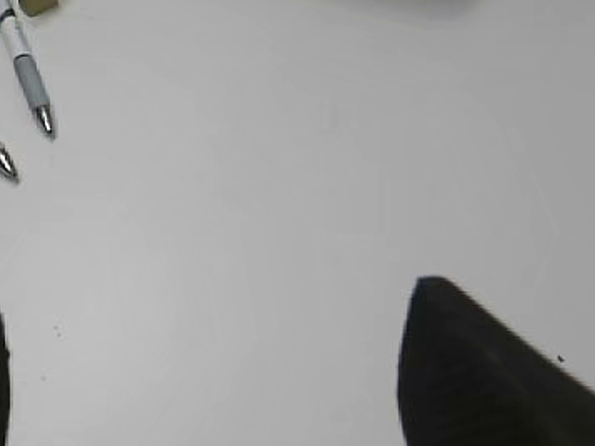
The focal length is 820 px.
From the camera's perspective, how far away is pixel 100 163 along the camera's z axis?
412mm

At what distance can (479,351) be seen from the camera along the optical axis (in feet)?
0.326

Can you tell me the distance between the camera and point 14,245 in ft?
1.245

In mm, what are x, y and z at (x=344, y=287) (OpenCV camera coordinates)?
(21, 30, 387)

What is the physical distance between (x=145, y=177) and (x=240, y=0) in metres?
0.147

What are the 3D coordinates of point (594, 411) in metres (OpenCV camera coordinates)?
(0.030, 0.019, 0.089)

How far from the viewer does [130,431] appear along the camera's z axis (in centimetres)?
33.7

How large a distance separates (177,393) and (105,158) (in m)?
0.133

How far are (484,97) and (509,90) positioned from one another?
0.016 metres

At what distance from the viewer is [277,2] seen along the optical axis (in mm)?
497

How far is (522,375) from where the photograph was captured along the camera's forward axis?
0.095 m

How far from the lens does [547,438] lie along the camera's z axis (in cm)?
8.3

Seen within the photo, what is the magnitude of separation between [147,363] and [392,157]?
17.0 cm

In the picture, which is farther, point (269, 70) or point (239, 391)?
point (269, 70)

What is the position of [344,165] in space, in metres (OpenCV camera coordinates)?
(0.024, -0.030, 0.429)

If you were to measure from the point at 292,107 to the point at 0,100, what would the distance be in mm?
159

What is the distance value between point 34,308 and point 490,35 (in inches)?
12.19

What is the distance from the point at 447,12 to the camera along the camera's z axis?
506mm

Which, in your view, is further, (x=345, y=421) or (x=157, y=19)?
(x=157, y=19)

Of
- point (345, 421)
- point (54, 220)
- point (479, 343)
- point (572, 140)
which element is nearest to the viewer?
point (479, 343)

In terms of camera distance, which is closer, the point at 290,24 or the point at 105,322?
the point at 105,322

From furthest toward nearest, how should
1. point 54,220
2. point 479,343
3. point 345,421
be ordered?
point 54,220, point 345,421, point 479,343

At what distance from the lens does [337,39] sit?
1.587ft
